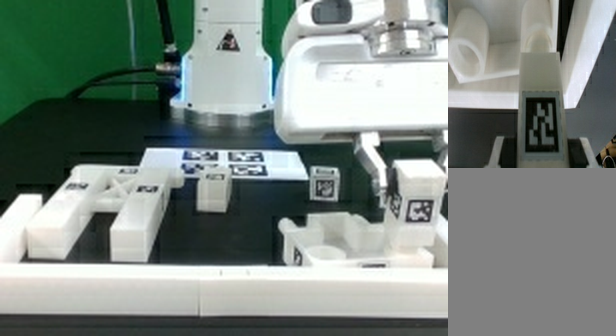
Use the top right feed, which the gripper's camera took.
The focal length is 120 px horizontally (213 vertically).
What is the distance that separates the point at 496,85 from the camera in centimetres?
13.6

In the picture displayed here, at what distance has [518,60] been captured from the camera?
0.129 meters

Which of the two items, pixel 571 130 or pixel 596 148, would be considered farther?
pixel 596 148

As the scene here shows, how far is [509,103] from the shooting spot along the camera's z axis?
14.6cm

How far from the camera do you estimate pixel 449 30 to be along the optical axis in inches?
4.17

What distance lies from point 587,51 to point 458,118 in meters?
0.219

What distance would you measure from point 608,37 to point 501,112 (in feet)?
0.564

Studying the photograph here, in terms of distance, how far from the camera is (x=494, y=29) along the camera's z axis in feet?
0.420

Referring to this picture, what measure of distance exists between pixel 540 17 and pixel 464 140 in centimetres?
24.1

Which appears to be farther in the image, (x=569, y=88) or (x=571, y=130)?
(x=571, y=130)

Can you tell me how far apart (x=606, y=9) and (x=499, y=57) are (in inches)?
4.09

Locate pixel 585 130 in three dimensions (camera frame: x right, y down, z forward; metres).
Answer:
(0.112, 0.058, 0.254)

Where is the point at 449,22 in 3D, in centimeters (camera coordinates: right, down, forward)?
(-7.6, -3.1, 10.7)

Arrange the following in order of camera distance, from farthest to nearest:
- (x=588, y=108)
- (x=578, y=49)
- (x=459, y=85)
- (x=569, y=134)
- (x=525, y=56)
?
(x=569, y=134) > (x=588, y=108) > (x=459, y=85) > (x=578, y=49) > (x=525, y=56)

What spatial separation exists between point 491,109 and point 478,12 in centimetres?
11.0

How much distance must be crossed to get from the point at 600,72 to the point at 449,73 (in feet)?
0.634

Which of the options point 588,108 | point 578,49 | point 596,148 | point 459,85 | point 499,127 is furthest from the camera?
point 596,148

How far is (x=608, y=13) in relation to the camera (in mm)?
92

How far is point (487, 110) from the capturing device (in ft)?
0.671

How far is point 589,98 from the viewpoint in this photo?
198 millimetres

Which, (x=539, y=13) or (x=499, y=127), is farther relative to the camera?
(x=499, y=127)

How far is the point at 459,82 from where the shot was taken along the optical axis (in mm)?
126

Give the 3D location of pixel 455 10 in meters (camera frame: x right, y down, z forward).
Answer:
(-0.075, -0.039, 0.114)
